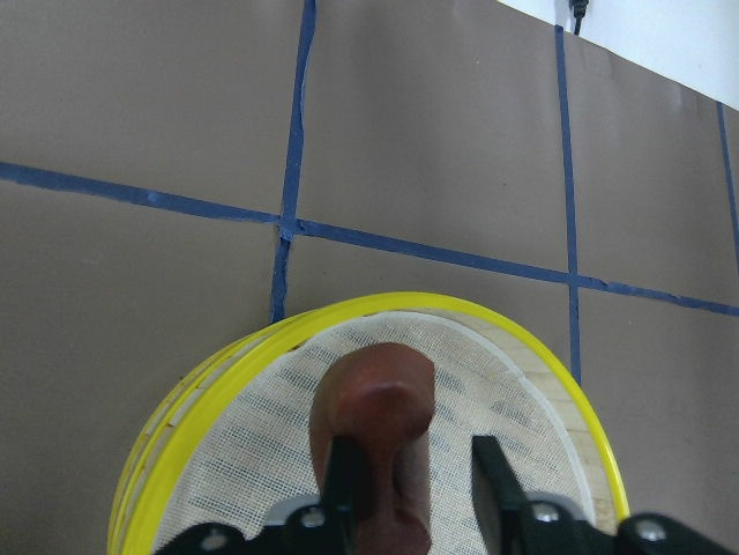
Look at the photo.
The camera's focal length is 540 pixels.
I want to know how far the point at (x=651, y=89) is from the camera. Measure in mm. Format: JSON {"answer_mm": 513}
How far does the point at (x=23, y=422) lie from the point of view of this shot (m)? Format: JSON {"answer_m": 0.261}
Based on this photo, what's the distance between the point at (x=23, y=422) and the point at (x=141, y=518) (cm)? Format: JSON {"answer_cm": 12.9}
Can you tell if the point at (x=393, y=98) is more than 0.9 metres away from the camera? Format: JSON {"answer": false}
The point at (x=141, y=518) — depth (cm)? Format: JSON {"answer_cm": 17.4}
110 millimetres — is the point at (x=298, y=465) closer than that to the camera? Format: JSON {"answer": false}
